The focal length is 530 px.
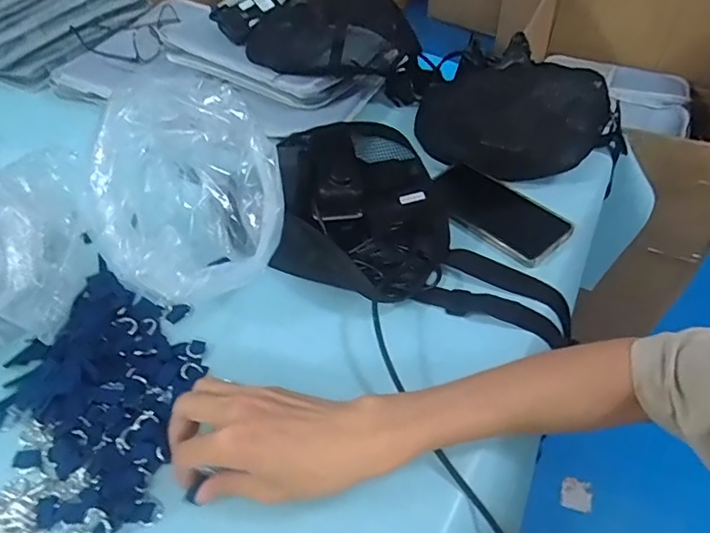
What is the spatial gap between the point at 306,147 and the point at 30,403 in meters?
0.34

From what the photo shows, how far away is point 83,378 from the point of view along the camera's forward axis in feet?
1.50

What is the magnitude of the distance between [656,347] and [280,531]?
1.031 ft

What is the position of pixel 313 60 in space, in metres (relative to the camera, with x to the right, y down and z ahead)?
(-0.058, -0.284, 0.728)

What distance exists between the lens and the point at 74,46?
0.85 m

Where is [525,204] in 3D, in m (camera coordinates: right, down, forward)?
(0.196, -0.072, 0.606)

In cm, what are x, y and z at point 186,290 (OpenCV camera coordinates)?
(-14.7, 2.1, 46.1)

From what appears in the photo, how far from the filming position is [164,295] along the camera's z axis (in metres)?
0.46

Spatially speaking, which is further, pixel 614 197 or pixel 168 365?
pixel 614 197

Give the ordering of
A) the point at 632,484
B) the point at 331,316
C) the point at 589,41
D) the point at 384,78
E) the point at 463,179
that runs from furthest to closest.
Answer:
the point at 589,41, the point at 632,484, the point at 384,78, the point at 463,179, the point at 331,316

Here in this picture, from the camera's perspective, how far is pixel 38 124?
0.79 m

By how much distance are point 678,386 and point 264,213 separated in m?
0.37

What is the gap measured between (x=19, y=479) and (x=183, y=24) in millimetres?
718

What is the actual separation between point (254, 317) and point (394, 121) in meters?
0.39

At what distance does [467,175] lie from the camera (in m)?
0.65

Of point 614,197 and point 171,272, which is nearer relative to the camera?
point 171,272

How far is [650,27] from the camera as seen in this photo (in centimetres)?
119.7

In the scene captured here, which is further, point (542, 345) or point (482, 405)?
point (542, 345)

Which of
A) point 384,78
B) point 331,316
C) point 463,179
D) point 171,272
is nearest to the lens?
point 171,272

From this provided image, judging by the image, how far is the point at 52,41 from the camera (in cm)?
83.2

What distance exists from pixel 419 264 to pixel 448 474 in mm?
211

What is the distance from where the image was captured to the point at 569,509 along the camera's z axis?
3.612ft

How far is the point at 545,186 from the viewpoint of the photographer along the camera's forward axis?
2.035ft
